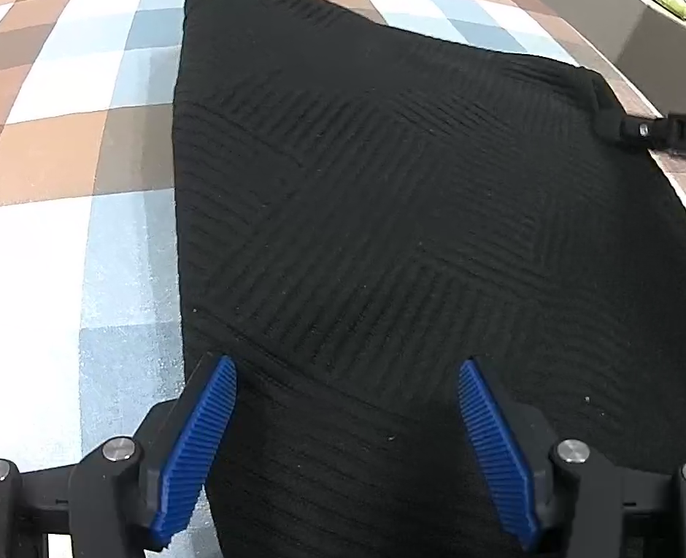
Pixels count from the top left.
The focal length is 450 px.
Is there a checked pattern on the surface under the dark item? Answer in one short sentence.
Yes, the surface has a checked pattern.
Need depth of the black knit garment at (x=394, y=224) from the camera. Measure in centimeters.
Depth: 17.8 cm.
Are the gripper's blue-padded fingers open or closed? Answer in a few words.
They are open.
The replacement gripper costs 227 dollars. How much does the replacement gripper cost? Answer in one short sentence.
The replacement gripper costs 227 dollars.
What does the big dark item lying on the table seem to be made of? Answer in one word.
Fabric
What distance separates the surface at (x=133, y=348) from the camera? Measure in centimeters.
It's roughly 15.5 cm from the lens.
